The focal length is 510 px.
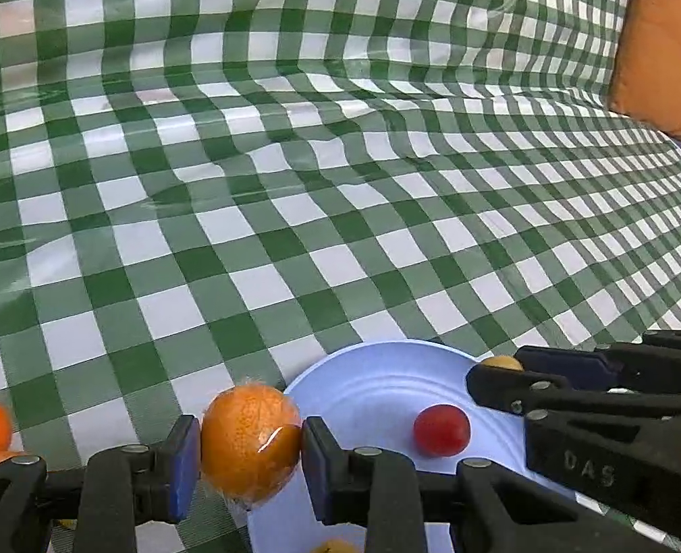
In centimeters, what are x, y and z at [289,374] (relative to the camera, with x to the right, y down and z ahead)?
(-2.9, 5.6, 28.2)

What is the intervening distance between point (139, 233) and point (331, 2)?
33.8 centimetres

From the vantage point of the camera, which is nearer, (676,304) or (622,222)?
(676,304)

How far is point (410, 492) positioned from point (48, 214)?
0.312 meters

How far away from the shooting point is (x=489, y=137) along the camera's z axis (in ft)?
1.861

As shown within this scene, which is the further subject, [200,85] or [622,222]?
[622,222]

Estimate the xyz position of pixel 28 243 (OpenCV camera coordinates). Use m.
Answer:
(-0.198, -0.024, 0.277)

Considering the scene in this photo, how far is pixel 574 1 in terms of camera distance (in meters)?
0.688

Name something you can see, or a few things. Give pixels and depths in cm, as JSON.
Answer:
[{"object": "blue plate", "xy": [376, 390], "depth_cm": 28.6}, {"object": "wrapped orange", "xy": [250, 444], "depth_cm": 13.5}]

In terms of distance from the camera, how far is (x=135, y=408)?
0.786 ft

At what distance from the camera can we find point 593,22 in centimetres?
74.9

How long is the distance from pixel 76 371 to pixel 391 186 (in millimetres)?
291

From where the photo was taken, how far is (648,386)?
0.180 m

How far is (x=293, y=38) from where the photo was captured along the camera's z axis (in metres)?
0.488

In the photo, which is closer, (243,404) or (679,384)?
(243,404)

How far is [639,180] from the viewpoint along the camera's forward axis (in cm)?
68.3

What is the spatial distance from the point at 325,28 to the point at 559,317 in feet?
1.222

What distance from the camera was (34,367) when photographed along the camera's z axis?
9.13 inches
